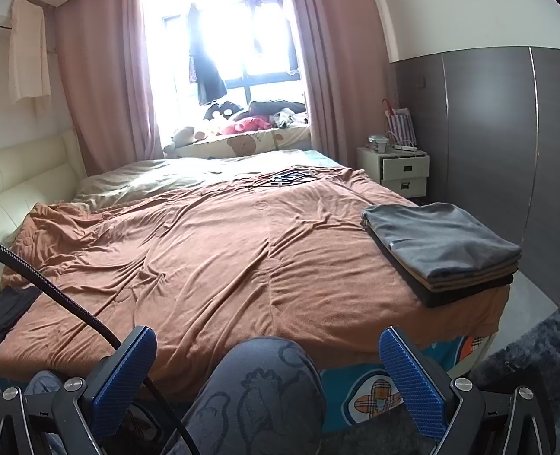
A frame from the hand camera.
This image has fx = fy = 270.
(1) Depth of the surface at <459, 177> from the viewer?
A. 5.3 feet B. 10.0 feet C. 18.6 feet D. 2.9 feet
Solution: A
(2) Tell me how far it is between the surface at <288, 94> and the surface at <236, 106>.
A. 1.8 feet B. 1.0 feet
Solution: A
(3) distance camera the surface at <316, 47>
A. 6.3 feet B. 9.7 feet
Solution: A
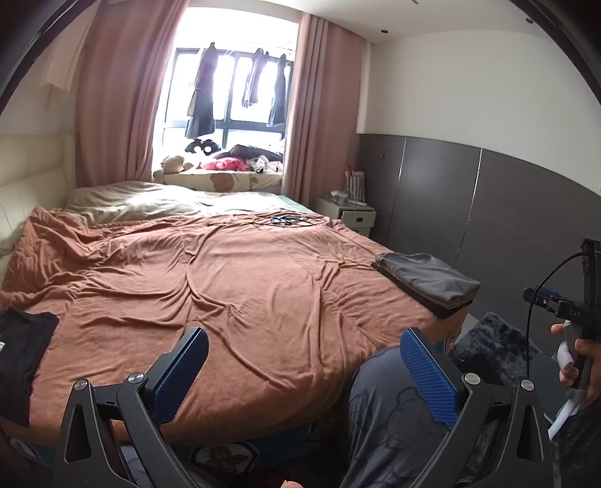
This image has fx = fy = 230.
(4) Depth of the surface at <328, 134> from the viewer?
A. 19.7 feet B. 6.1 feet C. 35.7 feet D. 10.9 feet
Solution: B
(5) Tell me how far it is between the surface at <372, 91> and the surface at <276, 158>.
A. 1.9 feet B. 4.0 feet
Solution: B
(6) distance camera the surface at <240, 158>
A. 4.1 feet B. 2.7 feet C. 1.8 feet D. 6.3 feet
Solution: D
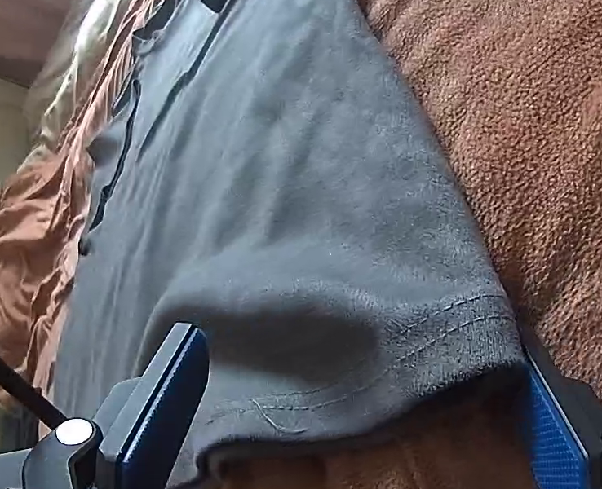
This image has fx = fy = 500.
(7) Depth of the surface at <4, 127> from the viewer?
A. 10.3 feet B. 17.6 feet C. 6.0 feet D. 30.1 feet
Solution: C
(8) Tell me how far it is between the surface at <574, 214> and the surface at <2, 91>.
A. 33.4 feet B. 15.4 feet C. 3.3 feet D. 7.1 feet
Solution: D
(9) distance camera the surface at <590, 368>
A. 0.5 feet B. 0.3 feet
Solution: B
